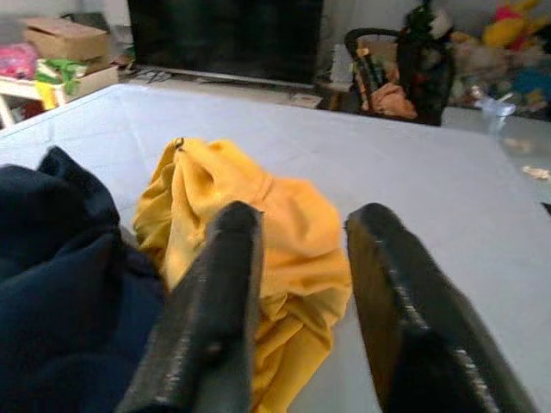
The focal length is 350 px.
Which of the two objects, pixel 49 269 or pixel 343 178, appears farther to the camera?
pixel 343 178

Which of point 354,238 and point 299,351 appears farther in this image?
point 299,351

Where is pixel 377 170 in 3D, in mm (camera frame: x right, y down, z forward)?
(145, -45, 490)

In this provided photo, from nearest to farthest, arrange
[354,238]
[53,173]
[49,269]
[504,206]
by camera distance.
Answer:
1. [354,238]
2. [49,269]
3. [53,173]
4. [504,206]

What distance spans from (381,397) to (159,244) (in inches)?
7.96

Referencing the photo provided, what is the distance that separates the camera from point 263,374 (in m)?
0.20

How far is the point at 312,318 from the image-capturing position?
21.1cm

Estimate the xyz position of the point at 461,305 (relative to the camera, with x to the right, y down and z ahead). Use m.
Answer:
(0.034, 0.018, 0.062)

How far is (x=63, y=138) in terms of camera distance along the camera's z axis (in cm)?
50.8

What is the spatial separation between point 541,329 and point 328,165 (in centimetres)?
29.6

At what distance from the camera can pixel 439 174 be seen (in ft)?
1.63

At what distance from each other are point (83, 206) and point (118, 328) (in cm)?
9.0

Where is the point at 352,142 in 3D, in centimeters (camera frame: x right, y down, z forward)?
(12.7, -9.8, 56.9)

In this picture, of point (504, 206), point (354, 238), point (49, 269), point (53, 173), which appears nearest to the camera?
point (354, 238)

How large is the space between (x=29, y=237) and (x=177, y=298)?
0.20m

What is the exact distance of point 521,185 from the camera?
486mm

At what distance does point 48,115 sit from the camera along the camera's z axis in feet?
1.90

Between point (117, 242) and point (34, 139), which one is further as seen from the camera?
point (34, 139)

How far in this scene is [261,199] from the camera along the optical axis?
189 millimetres

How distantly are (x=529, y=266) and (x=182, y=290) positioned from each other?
0.39 metres

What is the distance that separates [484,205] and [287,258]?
356 millimetres

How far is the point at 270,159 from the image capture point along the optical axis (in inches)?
19.40

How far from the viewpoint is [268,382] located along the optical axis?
195mm
